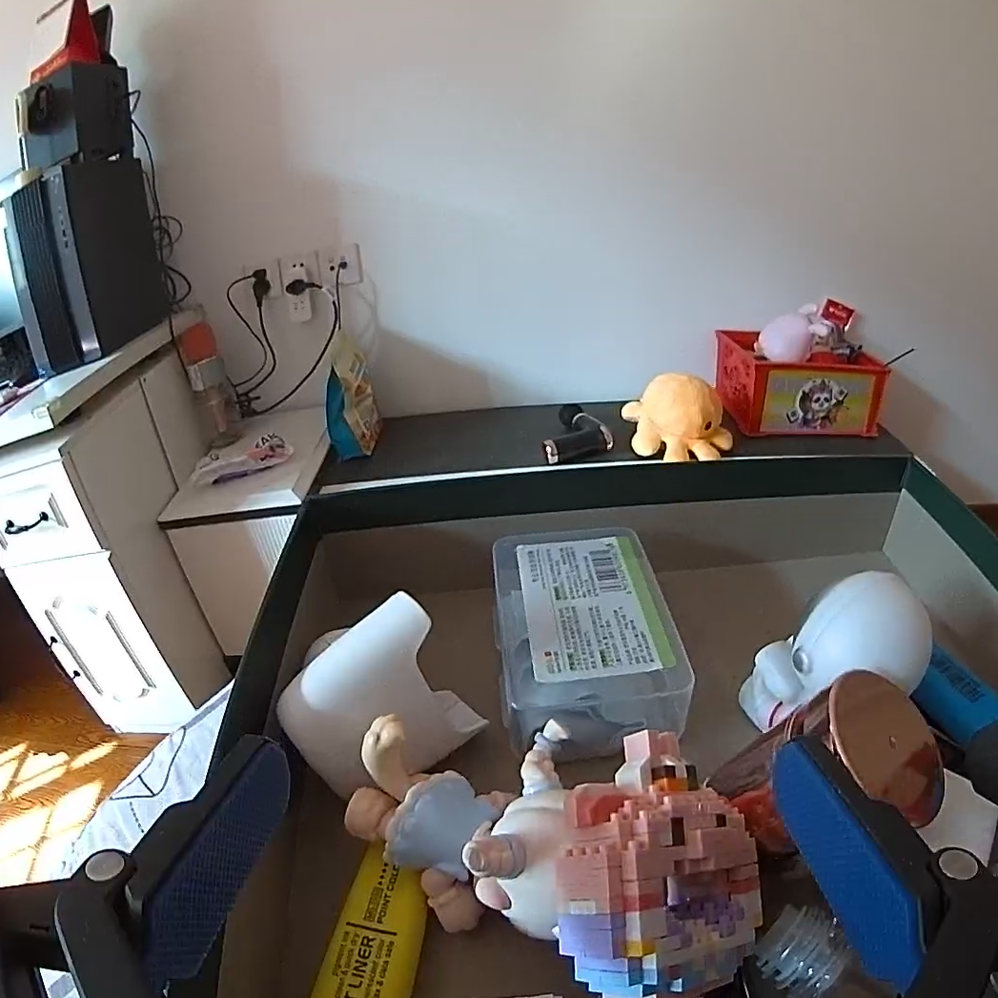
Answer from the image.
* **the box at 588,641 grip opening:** 5.8 centimeters.
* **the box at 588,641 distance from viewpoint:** 18.4 centimeters.
